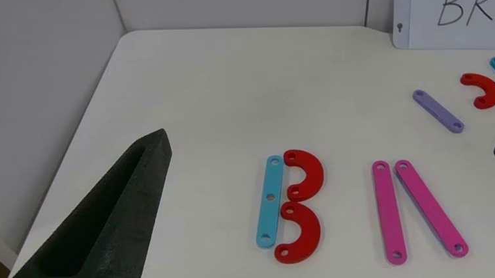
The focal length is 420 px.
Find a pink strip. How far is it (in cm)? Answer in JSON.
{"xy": [443, 228], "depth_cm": 42.3}
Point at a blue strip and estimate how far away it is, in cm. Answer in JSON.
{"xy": [272, 181], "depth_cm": 46.7}
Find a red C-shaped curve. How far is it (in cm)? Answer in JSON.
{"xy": [473, 79], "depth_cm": 58.7}
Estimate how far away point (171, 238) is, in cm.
43.7
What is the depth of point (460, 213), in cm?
44.6
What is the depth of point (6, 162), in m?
0.43
